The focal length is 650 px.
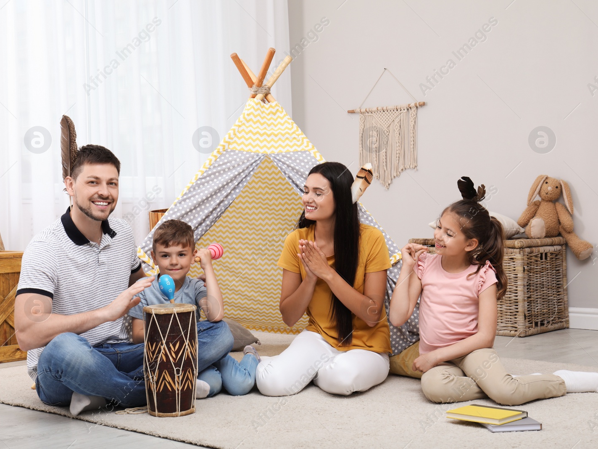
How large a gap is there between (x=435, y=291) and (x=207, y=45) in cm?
259

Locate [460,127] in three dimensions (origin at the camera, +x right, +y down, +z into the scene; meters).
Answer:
(0.95, -0.57, 3.82)

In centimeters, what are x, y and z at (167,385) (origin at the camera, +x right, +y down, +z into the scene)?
(-36, 44, 177)

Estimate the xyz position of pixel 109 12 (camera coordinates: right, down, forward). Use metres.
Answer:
(-1.03, -1.15, 3.51)

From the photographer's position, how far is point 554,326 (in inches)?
132

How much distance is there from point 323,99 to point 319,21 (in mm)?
551

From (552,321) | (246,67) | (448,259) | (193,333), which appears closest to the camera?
(193,333)

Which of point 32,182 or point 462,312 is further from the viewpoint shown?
point 32,182

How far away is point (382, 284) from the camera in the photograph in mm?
2150

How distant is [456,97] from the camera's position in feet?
12.6

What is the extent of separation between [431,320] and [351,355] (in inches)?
11.1

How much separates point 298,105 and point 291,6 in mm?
723

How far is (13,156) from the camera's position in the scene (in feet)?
10.1

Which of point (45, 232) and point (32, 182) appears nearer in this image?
point (45, 232)

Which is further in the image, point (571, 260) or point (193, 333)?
point (571, 260)

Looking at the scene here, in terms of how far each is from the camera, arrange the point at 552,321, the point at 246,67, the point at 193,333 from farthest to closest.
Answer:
the point at 552,321 > the point at 246,67 > the point at 193,333

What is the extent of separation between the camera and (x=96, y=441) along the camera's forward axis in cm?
159

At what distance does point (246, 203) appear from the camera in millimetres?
2804

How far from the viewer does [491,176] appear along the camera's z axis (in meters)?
3.70

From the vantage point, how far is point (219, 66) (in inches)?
163

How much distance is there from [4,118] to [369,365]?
6.97 feet

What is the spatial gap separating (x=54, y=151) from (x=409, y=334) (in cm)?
196

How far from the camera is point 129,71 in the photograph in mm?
3601
